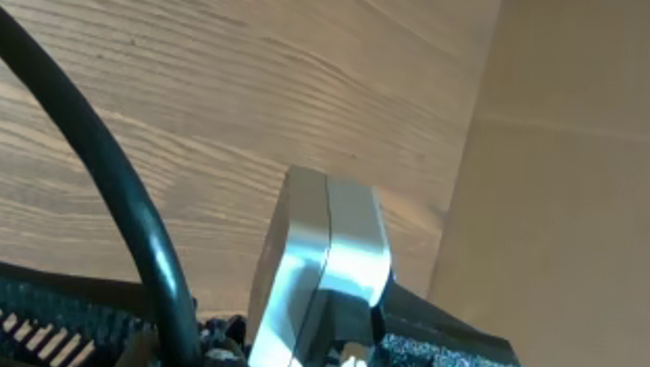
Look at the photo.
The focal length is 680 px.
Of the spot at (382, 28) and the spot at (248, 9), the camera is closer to the spot at (248, 9).
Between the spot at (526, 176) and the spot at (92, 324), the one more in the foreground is the spot at (92, 324).
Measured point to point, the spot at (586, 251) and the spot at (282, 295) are 87.0 centimeters apart.
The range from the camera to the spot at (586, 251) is 94.5 centimeters.
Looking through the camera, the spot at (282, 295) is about 14.5 centimeters away.
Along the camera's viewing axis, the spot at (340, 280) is 14.6 centimeters out.
